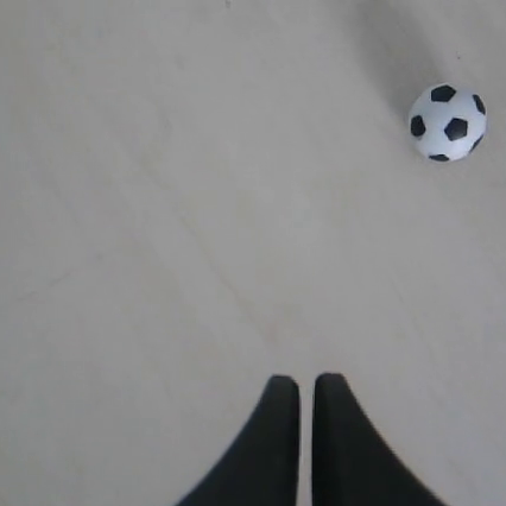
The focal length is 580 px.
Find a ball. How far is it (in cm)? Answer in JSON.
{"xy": [447, 121], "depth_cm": 25.9}
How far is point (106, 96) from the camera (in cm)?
31.6
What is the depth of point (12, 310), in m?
0.312
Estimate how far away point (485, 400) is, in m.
0.279
